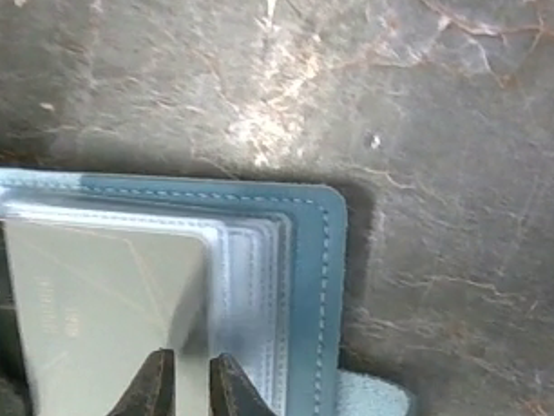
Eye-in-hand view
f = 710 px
Query: How far back from the spot at <473, 167> is the spot at <55, 339> along the optical axis? Reply in plain English.
Result: By about 26 millimetres.
Query: How far back from the spot at <493, 49> is the spot at <60, 118> along the optical axis? Reply in plain English.
Result: By about 37 millimetres.
Query: Looking at this photo, what's the depth of the spot at <129, 246>? Reply in plain English.
Result: 159 millimetres from the camera.
Query: What's the depth to the spot at <343, 237>? Reply in plain English.
Result: It's about 150 millimetres away.
